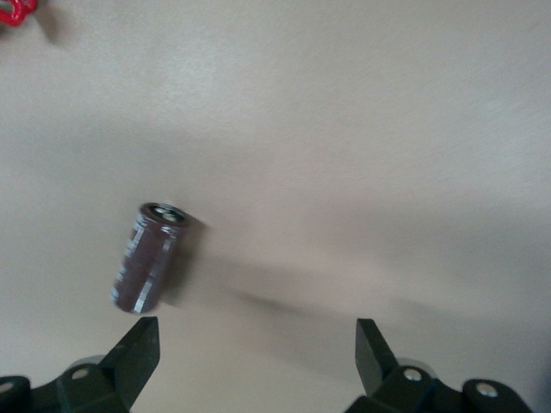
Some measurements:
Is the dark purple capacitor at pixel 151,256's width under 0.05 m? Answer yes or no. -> yes
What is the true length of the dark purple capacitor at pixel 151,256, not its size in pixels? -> about 6.5 cm
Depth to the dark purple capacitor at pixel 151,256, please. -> about 18.6 cm
